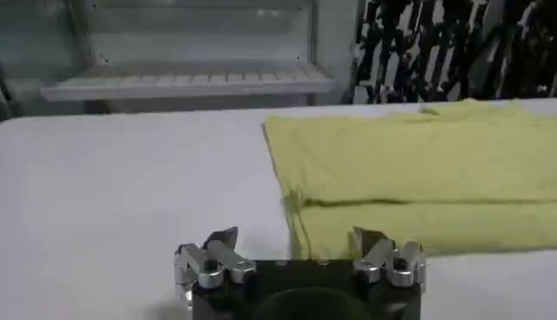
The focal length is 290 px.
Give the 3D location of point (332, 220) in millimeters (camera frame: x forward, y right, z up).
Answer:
(257, 48, -51)

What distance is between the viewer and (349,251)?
22.4 cm

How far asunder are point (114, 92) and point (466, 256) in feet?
3.16

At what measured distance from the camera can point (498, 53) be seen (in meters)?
1.20

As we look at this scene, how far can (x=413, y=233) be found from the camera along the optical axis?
0.789 ft

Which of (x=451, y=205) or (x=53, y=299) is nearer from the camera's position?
(x=53, y=299)

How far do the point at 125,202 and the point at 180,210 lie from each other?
0.06m

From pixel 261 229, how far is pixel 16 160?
0.33 meters

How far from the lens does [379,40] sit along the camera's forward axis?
109.3 cm

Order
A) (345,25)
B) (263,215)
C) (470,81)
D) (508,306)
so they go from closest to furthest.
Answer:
1. (508,306)
2. (263,215)
3. (345,25)
4. (470,81)

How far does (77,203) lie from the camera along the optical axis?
0.894 feet

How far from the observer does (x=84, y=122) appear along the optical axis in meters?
0.45

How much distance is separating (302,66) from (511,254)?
1.05 meters

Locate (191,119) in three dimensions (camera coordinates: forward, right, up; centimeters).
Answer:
(46.8, -14.3, 7.2)

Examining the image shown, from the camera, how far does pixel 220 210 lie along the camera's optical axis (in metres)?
0.27

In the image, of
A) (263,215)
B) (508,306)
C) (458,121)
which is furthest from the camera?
(458,121)

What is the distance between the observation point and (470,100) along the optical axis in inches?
22.27

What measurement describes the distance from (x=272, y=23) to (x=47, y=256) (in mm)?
1185

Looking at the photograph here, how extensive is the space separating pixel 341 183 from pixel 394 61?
0.89m

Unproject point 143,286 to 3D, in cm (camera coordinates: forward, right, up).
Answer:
(19.4, -9.3, -8.4)

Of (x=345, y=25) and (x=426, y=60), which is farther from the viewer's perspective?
(x=426, y=60)

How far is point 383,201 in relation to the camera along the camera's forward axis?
0.28m

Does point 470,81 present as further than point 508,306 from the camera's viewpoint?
Yes
